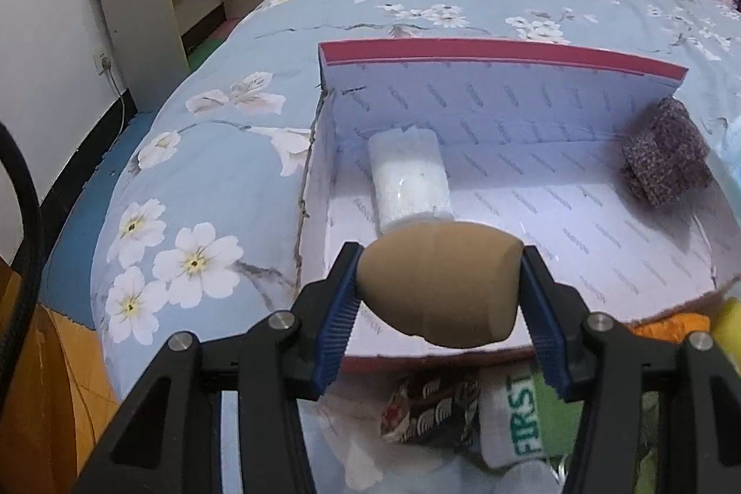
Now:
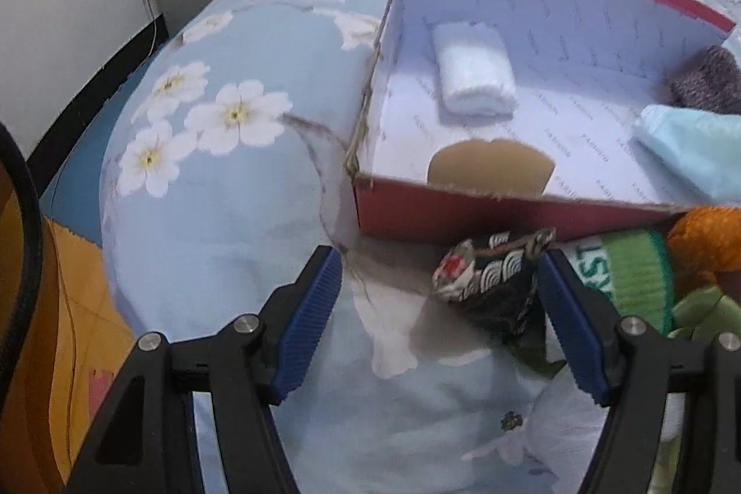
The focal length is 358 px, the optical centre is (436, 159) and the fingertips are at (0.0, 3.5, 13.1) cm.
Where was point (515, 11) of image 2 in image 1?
[446, 108]
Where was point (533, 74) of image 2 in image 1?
[472, 170]
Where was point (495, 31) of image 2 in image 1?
[429, 130]
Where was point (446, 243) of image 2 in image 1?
[395, 374]
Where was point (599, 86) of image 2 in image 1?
[544, 167]
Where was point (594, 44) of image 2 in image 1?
[536, 121]
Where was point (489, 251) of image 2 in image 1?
[422, 400]
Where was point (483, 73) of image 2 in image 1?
[414, 196]
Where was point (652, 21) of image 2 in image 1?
[595, 88]
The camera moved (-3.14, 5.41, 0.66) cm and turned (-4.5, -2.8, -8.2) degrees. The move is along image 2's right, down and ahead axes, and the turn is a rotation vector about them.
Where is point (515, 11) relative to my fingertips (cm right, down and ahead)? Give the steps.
In image 1: (446, 108)
Lens distortion: too large to triangulate
Estimated depth ≈ 23.7 cm
Right of the camera ≈ 5.7 cm
Down from the camera ≈ -10.6 cm
Offset = (right, down, depth) - fingertips = (5.7, -10.6, 23.7) - (0.0, 3.5, 13.1) = (5.7, -14.1, 10.6) cm
Between the fingers? no
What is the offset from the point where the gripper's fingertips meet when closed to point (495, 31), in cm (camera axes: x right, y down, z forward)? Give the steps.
In image 1: (429, 130)
Lens distortion: too large to triangulate
Estimated depth ≈ 24.6 cm
Right of the camera ≈ 4.3 cm
Down from the camera ≈ -9.4 cm
Offset = (right, down, depth) - fingertips = (4.3, -9.4, 24.6) - (0.0, 3.5, 13.1) = (4.3, -12.9, 11.5) cm
Between the fingers? no
